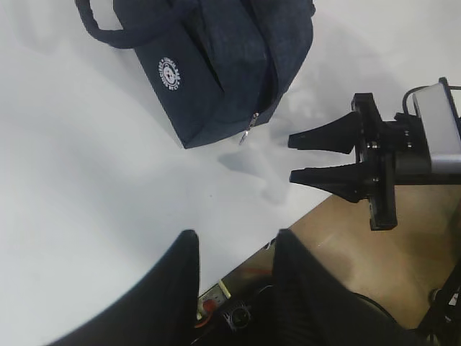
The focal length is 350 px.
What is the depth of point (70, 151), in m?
0.402
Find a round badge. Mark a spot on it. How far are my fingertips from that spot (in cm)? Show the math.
Where the fingertips would meet: pixel (237, 255), depth: about 12.0 cm
Round badge: pixel (168, 72), depth: about 36.6 cm
Forward = object depth - fingertip depth = 36.6 - 12.0 = 24.6 cm
Right of the fingertips: about -6.6 cm
Down from the fingertips: about -12.4 cm
Distance = sqrt(forward^2 + right^2 + down^2) = sqrt(24.6^2 + (-6.6)^2 + (-12.4)^2) = 28.3 cm
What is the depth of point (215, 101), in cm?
33.0
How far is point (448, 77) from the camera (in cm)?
59.2
